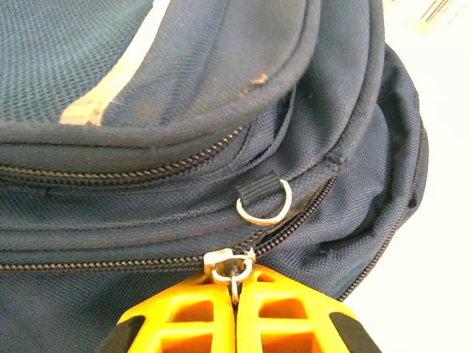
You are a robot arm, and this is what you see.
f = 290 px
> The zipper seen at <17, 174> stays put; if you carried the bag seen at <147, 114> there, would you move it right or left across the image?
left
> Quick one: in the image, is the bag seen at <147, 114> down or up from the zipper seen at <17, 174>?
up
